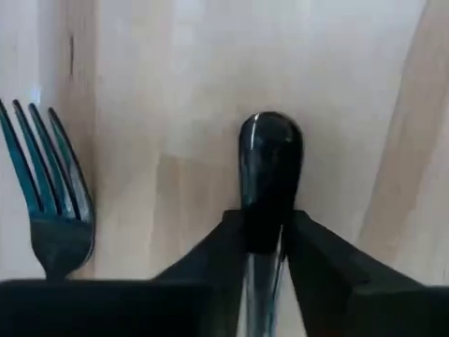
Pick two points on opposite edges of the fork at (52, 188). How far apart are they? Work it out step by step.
Actual span ≈ 5.1 cm
Edges: (30, 104), (74, 270)
Apparent span = √((74 - 30)² + (270 - 104)²) = 172 px
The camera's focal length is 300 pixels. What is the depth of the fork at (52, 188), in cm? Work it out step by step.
Depth = focal length · actual span / apparent span = 300 · 5.1 / 172 = 8.9 cm
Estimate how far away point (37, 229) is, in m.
0.09
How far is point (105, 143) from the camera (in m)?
0.08
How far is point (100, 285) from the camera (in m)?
0.04
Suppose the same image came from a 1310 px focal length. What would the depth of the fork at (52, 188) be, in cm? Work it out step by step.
Depth = focal length · actual span / apparent span = 1310 · 5.1 / 172 = 38.8 cm
